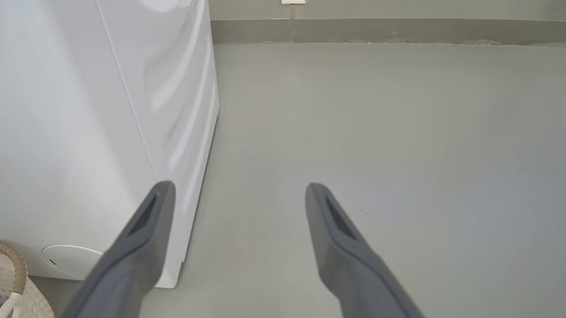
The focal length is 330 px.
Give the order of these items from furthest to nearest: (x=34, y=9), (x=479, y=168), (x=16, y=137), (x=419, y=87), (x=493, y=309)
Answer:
1. (x=419, y=87)
2. (x=479, y=168)
3. (x=493, y=309)
4. (x=16, y=137)
5. (x=34, y=9)

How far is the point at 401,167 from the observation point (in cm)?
61.6

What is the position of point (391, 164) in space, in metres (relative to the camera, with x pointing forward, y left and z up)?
(0.623, -0.191, -0.009)

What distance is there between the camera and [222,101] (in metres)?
0.74

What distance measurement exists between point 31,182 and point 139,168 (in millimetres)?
97

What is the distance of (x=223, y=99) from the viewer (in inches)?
29.45

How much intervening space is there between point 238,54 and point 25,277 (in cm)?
73.3

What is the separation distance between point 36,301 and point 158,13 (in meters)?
0.35

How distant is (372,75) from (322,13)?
0.24 m

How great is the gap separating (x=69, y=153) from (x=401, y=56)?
33.18 inches

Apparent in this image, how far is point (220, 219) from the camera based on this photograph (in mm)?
525

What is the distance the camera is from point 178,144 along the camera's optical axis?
0.41 m

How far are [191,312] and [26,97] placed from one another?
1.109 feet

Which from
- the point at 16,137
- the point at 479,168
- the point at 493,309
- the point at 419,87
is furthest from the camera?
the point at 419,87

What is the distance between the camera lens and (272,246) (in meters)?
0.50

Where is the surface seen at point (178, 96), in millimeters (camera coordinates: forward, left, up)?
(397, 130, 77)

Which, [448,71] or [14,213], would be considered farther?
[448,71]

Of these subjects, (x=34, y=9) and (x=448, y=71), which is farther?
(x=448, y=71)

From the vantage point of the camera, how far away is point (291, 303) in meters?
0.44

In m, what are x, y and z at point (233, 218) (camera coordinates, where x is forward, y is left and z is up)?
(0.528, 0.079, -0.096)

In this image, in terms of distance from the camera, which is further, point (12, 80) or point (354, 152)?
point (354, 152)

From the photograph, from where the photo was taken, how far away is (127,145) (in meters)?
0.27

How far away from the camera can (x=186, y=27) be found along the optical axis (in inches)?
16.04
